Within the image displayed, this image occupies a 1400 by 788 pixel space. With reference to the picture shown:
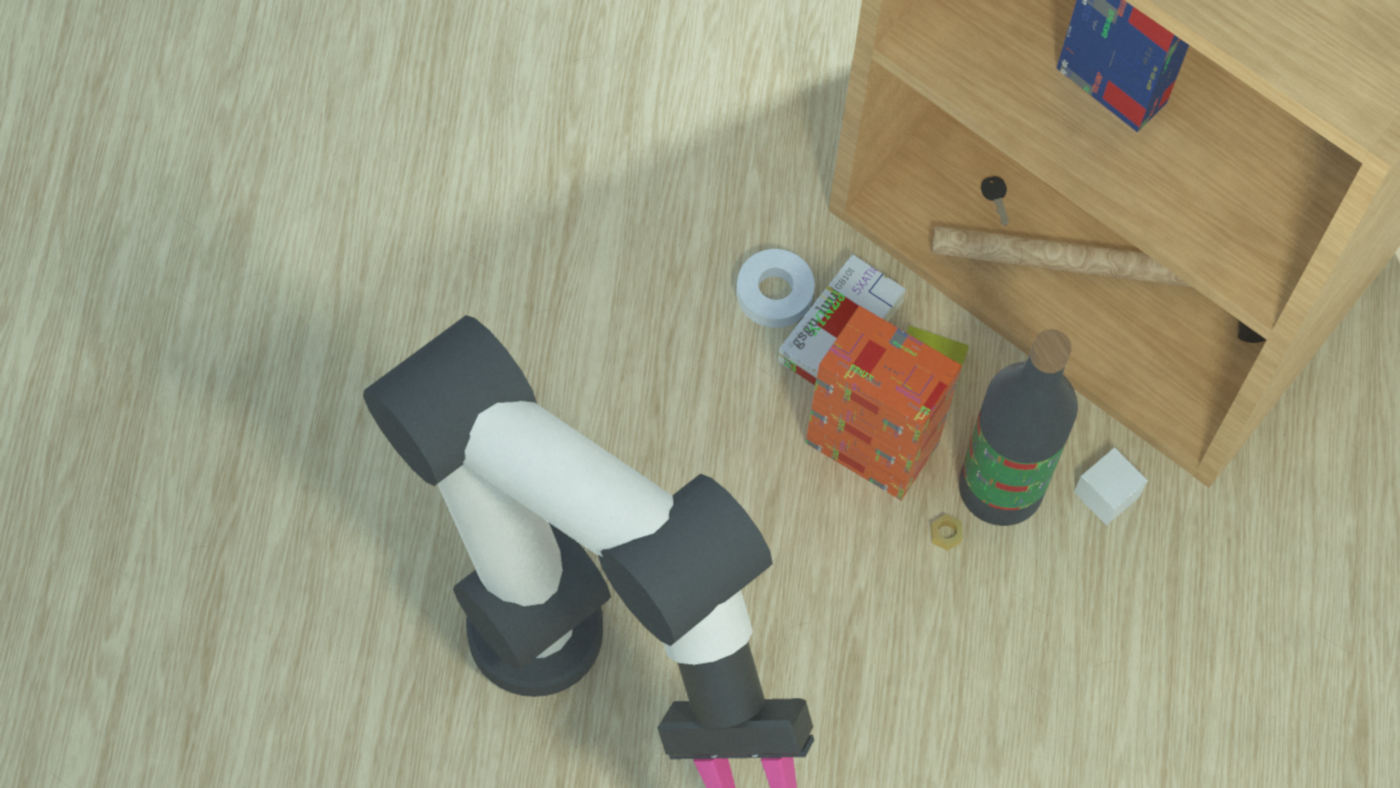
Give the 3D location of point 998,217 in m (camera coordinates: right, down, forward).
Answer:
(0.271, -0.160, 2.476)

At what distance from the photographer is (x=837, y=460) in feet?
7.849

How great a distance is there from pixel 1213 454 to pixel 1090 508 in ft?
0.389

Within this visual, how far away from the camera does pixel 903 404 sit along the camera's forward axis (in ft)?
7.314

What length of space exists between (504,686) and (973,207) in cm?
61.4

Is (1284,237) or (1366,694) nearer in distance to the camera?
(1284,237)

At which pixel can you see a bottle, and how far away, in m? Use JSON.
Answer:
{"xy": [1020, 434], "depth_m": 2.200}

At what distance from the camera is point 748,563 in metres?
1.995

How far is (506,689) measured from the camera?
7.544 feet

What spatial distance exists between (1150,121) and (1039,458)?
11.32 inches

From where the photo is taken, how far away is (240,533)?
2.355m

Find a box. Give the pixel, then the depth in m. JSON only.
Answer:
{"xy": [881, 402], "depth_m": 2.232}

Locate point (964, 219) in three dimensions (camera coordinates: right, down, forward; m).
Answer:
(0.240, -0.158, 2.474)

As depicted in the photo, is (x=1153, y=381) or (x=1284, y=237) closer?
(x=1284, y=237)

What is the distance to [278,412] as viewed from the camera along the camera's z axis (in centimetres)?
240.0

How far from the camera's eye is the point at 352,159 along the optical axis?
2.499 metres

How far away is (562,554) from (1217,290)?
560 millimetres

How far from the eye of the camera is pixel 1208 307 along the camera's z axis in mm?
2447
